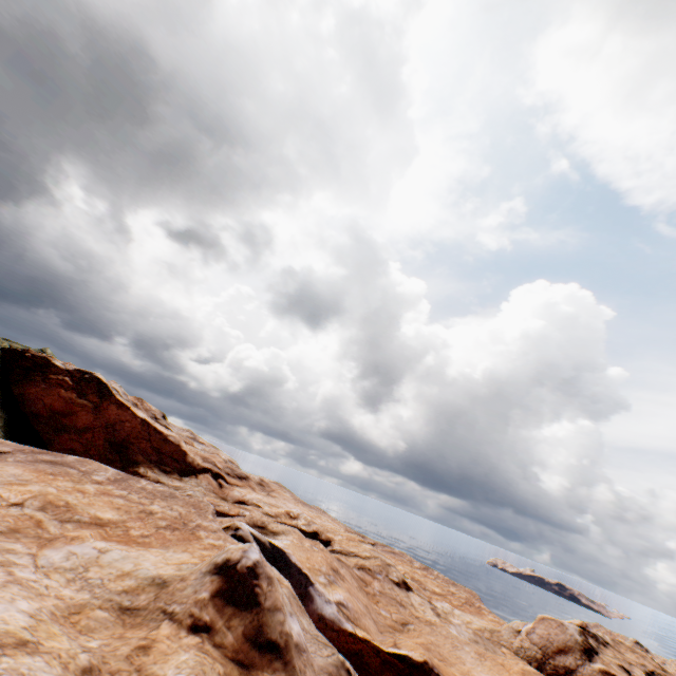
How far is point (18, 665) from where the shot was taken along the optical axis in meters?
7.77

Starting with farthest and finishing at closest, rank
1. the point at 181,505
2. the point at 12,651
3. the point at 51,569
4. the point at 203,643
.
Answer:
1. the point at 181,505
2. the point at 51,569
3. the point at 203,643
4. the point at 12,651

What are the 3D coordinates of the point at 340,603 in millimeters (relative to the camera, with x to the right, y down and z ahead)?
(167, 16763, 21328)

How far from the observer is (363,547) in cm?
3603

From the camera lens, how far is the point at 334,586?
22641 millimetres

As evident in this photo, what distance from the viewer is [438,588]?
48.0 metres

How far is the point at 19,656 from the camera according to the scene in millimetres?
8102

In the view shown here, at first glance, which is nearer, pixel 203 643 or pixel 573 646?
pixel 203 643

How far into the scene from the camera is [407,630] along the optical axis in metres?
25.6

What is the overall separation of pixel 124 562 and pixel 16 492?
26.4ft

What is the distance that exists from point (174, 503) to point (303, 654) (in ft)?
46.0

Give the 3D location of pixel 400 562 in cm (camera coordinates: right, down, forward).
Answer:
(966, 3451, 5197)

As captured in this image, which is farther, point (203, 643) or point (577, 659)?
point (577, 659)

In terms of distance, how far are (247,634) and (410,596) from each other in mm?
24385

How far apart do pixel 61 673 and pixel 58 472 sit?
17.2 meters

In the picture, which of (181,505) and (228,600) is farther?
(181,505)

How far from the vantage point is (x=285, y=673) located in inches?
488

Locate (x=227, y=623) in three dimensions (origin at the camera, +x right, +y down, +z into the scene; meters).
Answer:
(-4.26, 11.04, 13.05)

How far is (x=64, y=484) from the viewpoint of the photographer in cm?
2073

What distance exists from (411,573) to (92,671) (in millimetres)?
50549

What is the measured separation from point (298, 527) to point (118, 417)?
75.2ft

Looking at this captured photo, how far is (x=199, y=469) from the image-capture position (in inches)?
1667

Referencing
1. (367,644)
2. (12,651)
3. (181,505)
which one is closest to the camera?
(12,651)
